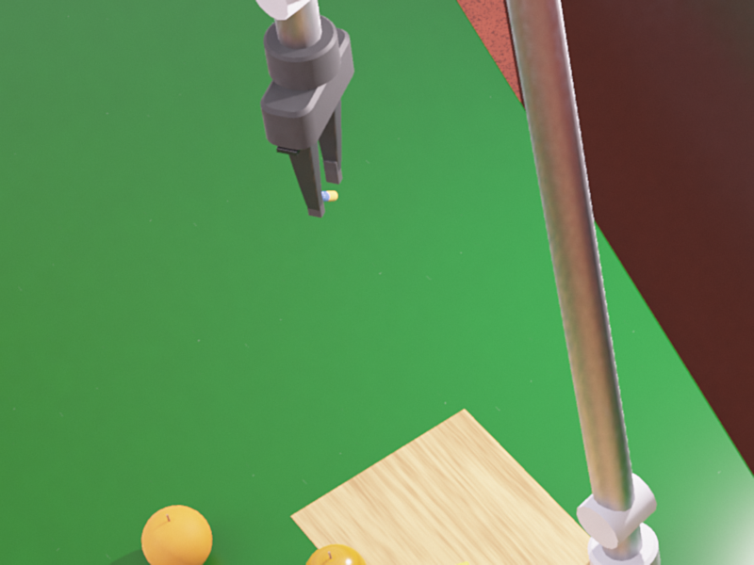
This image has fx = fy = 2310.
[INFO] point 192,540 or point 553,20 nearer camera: point 553,20
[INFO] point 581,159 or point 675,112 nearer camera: point 581,159
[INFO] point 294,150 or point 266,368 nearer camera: point 294,150
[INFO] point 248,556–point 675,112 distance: 0.9 m
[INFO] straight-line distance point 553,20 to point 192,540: 0.8 m
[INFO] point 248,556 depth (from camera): 2.5 m
